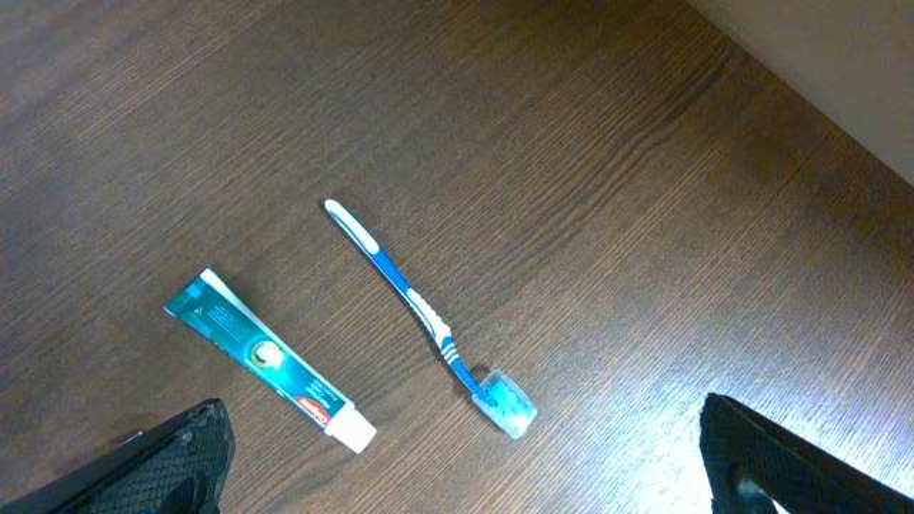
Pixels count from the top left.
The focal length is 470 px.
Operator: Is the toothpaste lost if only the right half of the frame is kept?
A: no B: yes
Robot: B
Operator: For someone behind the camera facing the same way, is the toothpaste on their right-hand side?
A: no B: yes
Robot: A
